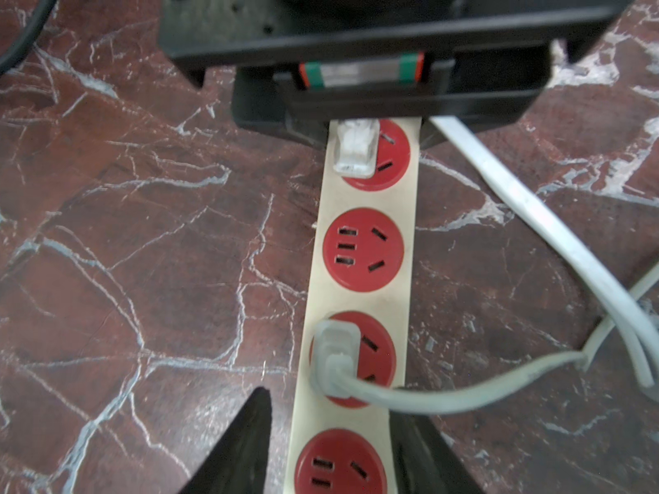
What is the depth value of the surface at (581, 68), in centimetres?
about 17.1 cm
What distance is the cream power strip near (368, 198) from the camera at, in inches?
about 5.2 in
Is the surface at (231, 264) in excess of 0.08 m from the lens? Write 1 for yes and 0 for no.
1
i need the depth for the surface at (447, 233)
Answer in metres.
about 0.158 m
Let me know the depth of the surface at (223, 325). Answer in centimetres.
about 15.7 cm
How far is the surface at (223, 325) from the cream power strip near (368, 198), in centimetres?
about 10.3 cm
